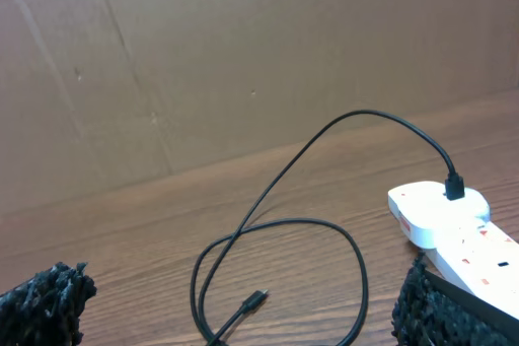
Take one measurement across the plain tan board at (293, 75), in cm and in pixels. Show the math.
Real size ≈ 68.3 cm
Edge pixels: (138, 75), (518, 75)
Apparent size = 518 - 138 = 380 px
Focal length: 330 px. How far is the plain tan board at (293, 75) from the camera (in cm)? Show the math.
Distance from the camera = focal length × real size / apparent size = 330 × 68.3 / 380 = 59.3 cm
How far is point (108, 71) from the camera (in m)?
0.579
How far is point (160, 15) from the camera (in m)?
0.543
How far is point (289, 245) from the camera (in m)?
0.383
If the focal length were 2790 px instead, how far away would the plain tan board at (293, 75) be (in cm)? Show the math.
Distance from the camera = focal length × real size / apparent size = 2790 × 68.3 / 380 = 501.5 cm
